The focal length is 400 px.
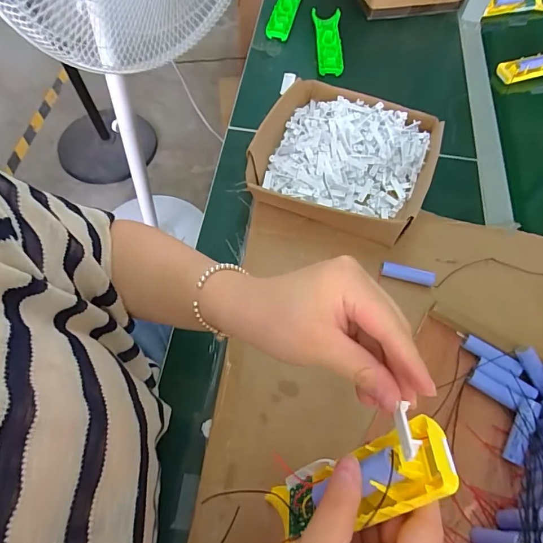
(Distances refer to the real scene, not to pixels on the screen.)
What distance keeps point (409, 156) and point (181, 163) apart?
113.4 cm

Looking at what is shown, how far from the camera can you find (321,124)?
1.878 feet

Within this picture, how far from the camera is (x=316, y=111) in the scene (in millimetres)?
589

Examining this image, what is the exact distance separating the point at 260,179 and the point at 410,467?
40.9 centimetres

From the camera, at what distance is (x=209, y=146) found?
1.641 meters

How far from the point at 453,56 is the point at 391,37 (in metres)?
0.127

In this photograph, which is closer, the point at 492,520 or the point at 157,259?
the point at 157,259

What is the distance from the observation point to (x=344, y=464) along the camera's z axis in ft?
0.759

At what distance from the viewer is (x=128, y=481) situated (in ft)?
0.842

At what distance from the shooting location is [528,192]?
1375mm

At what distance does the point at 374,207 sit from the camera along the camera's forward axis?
0.556 m

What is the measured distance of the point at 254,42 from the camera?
0.740m

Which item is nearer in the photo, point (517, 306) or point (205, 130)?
point (517, 306)

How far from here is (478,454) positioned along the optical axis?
0.415 m

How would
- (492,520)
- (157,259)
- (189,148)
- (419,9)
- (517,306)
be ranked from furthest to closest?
(189,148), (419,9), (517,306), (492,520), (157,259)

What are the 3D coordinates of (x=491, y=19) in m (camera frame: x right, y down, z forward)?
(0.461, -0.528, 0.830)

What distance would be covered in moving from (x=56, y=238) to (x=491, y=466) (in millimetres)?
461

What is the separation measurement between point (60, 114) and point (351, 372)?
1.813 metres

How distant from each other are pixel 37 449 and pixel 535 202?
1578 mm

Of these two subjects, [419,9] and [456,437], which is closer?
[456,437]

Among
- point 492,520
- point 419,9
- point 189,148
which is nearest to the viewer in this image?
point 492,520

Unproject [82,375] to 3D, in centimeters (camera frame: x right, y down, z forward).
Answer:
(-12.4, 6.8, 26.0)

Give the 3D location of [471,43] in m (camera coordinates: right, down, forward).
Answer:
(0.421, -0.481, 0.835)
